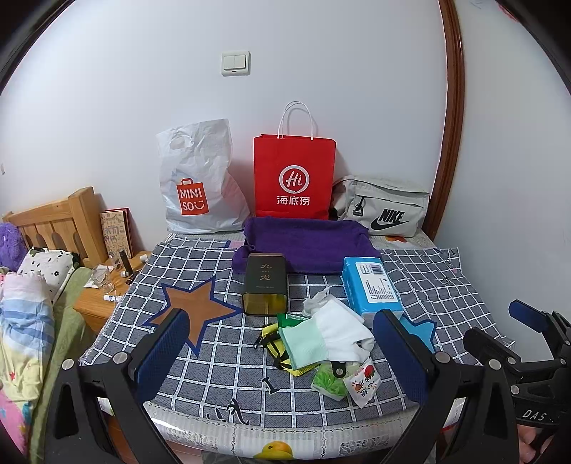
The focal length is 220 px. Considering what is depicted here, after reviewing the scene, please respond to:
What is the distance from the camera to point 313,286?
1.544 ft

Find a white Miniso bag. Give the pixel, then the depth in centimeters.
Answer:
(200, 182), 50.7 centimeters

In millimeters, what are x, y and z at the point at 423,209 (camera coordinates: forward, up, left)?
(636, 133, -486)

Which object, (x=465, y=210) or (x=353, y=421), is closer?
(x=353, y=421)

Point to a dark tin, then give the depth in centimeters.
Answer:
(264, 283), 38.5 centimeters

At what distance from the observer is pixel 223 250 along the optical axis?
0.564 meters

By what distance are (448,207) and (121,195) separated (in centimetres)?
133.4

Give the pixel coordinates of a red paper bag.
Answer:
(294, 175)

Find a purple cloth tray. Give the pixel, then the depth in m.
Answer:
(306, 246), 0.598 m

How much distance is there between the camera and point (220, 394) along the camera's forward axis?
25.9 cm

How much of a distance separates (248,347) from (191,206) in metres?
0.395

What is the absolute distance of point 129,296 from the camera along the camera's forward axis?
1.265 feet

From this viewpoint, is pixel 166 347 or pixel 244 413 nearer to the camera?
pixel 166 347

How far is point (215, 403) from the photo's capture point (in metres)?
0.242

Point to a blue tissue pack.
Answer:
(371, 287)

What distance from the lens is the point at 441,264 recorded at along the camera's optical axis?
54.6 cm

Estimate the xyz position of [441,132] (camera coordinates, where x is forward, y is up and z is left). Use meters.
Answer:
(0.600, 0.453, -0.625)

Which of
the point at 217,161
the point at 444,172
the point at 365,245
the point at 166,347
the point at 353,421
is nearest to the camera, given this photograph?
the point at 166,347

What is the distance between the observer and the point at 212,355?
0.317 m

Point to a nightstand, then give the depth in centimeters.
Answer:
(104, 296), 57.3 centimeters

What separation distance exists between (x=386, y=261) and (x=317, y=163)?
0.330m

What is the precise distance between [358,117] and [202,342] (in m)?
0.758

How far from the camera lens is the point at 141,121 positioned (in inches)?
22.12
